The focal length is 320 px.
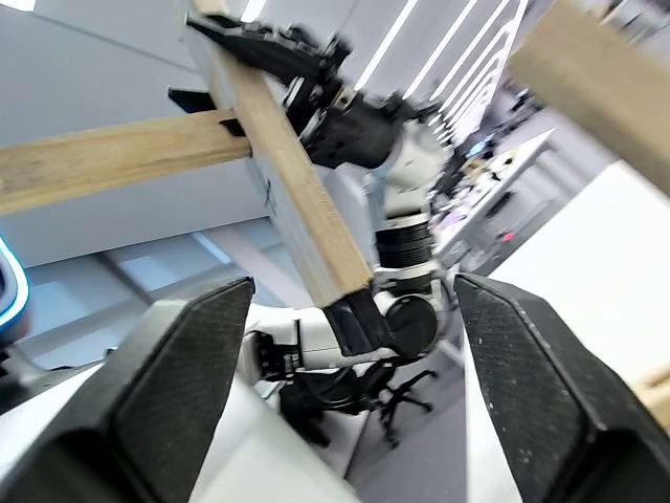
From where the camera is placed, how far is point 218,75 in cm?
21.0

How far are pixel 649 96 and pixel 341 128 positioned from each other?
162 mm

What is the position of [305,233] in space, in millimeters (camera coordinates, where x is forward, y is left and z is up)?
(179, 24, 19)

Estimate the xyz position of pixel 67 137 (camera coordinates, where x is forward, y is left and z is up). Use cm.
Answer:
(16.0, 14.3, 6.5)

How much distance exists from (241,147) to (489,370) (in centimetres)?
19.1

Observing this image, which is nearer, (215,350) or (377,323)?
(215,350)

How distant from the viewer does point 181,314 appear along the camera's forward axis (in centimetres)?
6.7

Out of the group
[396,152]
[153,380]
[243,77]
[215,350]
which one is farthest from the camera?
[396,152]

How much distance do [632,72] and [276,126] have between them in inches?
6.79

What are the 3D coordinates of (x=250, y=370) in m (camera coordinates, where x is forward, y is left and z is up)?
(0.332, 0.102, -0.109)

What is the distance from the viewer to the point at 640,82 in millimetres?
126

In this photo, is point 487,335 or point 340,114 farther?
point 340,114

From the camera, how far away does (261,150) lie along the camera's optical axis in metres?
0.188

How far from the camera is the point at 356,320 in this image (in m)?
0.201

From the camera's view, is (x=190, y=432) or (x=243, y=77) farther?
(x=243, y=77)

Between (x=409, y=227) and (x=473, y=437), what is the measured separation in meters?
0.274

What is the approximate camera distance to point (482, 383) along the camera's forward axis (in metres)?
0.087

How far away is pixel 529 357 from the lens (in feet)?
0.208

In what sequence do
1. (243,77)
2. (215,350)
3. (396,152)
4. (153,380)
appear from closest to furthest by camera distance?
(153,380) → (215,350) → (243,77) → (396,152)

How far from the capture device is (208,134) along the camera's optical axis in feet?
0.644

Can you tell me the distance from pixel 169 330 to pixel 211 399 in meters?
0.025

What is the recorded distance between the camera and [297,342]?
350 mm

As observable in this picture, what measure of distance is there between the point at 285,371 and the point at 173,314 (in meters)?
0.310
